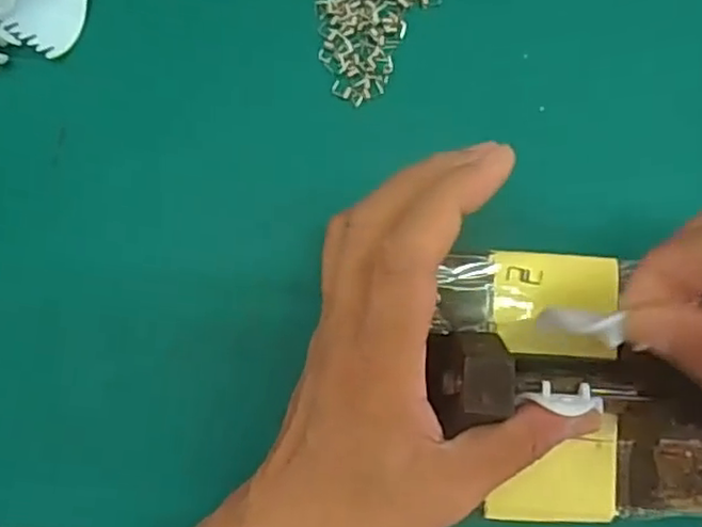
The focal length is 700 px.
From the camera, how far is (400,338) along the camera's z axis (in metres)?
0.225

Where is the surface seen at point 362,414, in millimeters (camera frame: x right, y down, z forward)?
(3, 50, 232)

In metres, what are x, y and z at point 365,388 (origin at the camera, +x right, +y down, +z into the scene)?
(0.004, 0.041, 0.230)

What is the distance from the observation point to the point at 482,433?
252 millimetres

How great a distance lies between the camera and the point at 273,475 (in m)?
0.258

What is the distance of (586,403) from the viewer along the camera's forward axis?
25.1 cm

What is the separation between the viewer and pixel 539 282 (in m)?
0.293

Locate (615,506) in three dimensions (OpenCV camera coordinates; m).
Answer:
(0.105, 0.098, 0.291)

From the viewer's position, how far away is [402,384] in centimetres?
23.0

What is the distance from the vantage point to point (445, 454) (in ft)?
0.808

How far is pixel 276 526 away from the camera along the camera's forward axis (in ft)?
0.820

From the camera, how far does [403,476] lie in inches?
9.43
